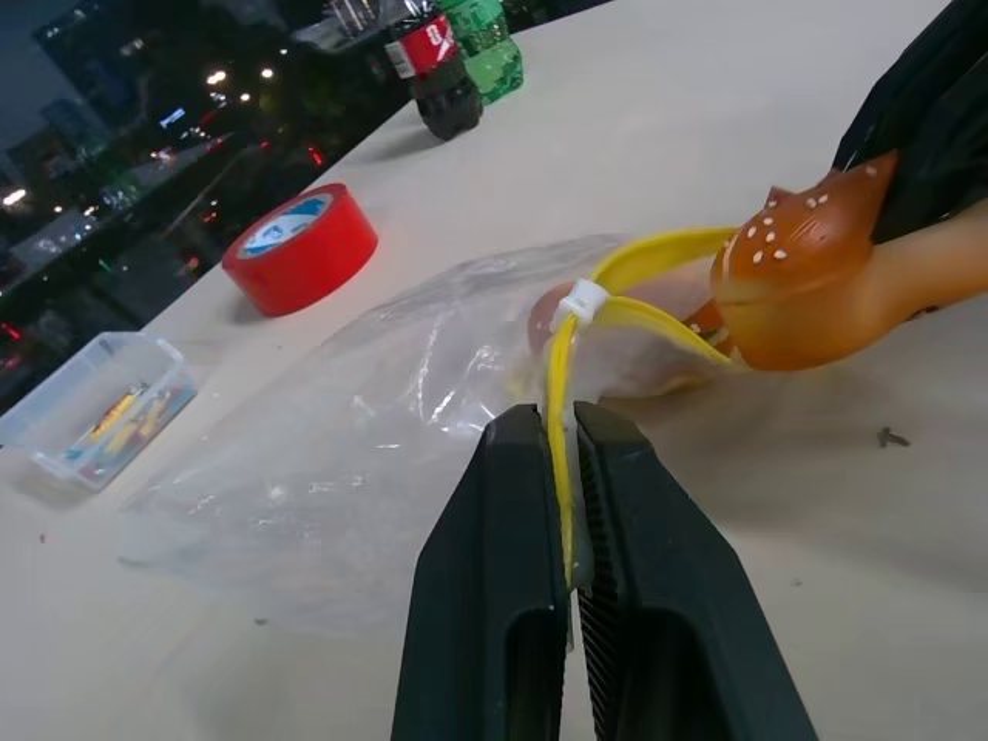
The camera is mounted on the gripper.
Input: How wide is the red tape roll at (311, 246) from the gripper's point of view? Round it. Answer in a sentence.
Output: The real-world width of the red tape roll at (311, 246) is close to 10 centimetres.
